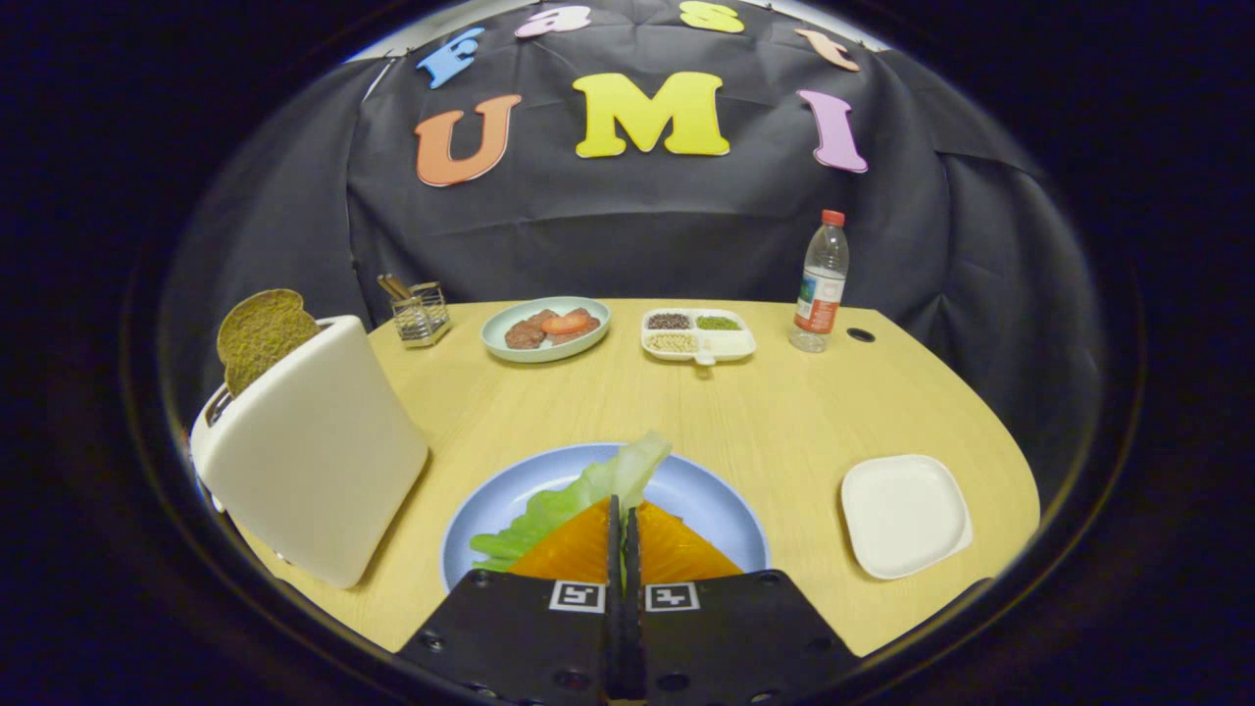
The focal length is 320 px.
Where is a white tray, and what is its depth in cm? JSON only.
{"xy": [721, 344], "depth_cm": 42.4}
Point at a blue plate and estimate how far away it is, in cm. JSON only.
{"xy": [686, 488], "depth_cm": 20.8}
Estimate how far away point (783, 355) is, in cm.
42.2
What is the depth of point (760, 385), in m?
0.360
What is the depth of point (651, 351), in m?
0.412
